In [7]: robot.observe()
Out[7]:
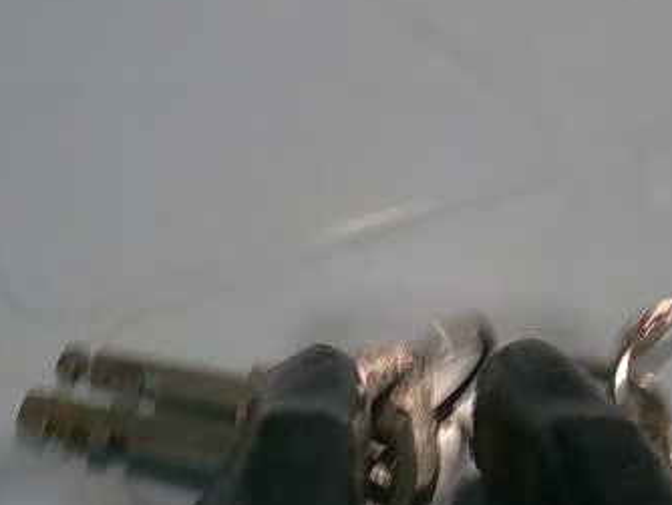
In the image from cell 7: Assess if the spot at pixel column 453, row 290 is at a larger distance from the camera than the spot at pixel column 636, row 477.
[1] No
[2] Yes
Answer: [2] Yes
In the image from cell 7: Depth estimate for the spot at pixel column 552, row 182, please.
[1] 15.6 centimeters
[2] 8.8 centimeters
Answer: [1] 15.6 centimeters
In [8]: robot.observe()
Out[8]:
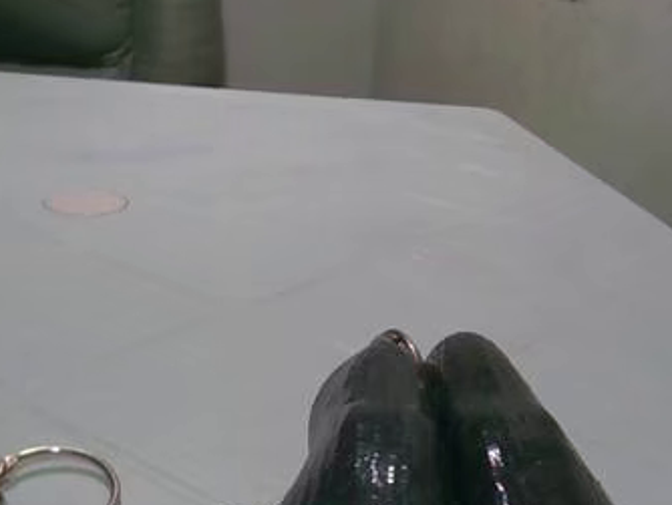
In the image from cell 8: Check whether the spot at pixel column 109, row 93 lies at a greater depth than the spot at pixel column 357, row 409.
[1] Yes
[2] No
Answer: [1] Yes
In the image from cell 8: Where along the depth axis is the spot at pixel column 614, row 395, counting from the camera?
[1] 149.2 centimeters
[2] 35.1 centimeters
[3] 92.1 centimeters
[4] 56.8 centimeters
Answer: [2] 35.1 centimeters
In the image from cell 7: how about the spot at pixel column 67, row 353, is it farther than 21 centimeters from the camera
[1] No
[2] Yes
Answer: [1] No
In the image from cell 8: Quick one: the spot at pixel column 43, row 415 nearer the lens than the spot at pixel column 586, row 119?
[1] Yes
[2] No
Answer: [1] Yes
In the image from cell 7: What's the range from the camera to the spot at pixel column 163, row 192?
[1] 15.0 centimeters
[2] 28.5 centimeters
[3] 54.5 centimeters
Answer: [1] 15.0 centimeters
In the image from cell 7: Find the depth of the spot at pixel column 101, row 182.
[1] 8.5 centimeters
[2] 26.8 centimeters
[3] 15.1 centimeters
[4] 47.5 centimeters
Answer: [3] 15.1 centimeters
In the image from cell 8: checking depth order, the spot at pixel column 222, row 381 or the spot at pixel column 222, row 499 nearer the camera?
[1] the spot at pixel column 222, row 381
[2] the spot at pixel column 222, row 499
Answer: [2] the spot at pixel column 222, row 499
